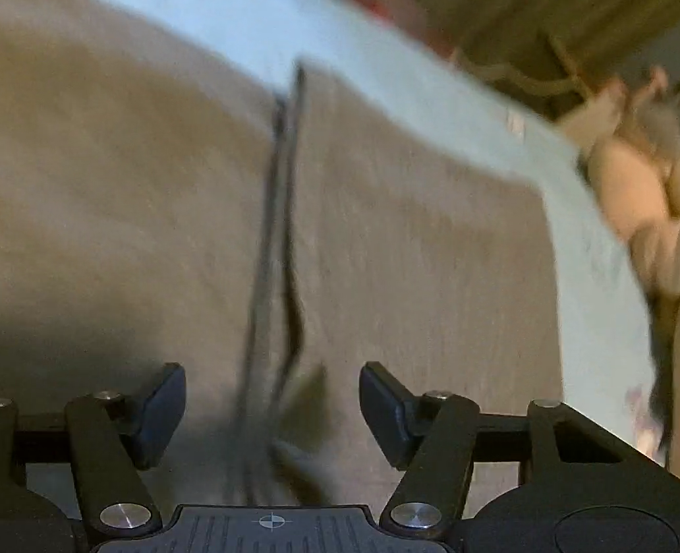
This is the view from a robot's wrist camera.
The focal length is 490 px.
[request] I want to know how far pixel (675, 401) is from the camera.
[1] 0.75 metres
[2] 0.52 metres
[reply] 2
[request] Is pixel (514, 34) or pixel (327, 385) the nearer one?
[1] pixel (327, 385)
[2] pixel (514, 34)
[reply] 1
[request] what's the real distance pixel (514, 34) to pixel (210, 479)
[1] 0.97 metres
[2] 0.66 metres
[3] 1.41 metres
[reply] 3
[request] How far is pixel (538, 5) away from pixel (497, 35)?
[1] 0.16 metres
[2] 0.11 metres
[3] 0.07 metres
[4] 0.23 metres
[reply] 1
[request] Pixel (333, 330) is how far from the camera?
[1] 0.20 metres
[2] 0.29 metres
[reply] 1
[request] Where along the depth axis is pixel (210, 479), counting from the camera?
[1] 0.15 metres
[2] 0.09 metres
[reply] 1
[request] Could you tell me how far apart pixel (327, 385) and pixel (675, 401) really are?
[1] 1.12 metres
[2] 0.57 metres
[reply] 2
